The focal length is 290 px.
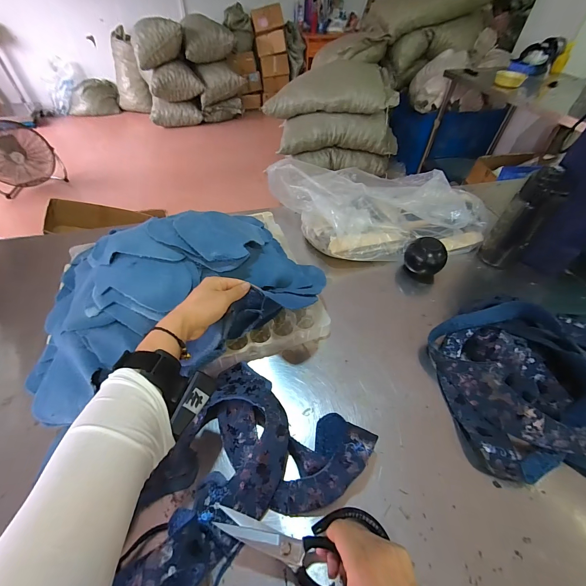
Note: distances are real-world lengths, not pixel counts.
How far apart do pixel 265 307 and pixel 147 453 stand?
25.2 cm

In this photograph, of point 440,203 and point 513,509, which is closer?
point 513,509

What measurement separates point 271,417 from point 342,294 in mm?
307

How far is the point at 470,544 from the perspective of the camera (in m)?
0.327

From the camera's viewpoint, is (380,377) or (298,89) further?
(298,89)

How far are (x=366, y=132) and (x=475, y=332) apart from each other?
91.63 inches

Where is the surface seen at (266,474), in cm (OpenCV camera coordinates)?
(-3.3, 22.3, 34.9)

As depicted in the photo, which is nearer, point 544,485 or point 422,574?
point 422,574

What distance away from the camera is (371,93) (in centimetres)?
212.3

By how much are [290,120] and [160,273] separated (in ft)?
7.979

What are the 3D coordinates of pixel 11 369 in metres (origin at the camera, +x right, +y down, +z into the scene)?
(-0.604, 0.164, 0.612)

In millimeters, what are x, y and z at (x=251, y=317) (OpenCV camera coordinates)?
(-65, 38, 447)

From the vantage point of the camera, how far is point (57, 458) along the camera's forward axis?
209 mm

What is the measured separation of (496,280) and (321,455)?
0.564 meters

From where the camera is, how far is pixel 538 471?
371mm

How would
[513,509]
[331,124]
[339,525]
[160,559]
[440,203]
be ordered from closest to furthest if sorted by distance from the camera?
1. [160,559]
2. [339,525]
3. [513,509]
4. [440,203]
5. [331,124]

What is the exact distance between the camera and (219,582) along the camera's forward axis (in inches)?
11.83

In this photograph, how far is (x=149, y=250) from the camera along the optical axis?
0.420m

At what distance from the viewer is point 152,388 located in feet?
0.892

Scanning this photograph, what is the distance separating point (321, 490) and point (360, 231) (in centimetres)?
48.2

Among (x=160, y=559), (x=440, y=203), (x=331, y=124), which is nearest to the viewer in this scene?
(x=160, y=559)

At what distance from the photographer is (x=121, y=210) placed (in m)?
1.863

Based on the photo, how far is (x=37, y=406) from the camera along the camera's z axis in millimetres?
380
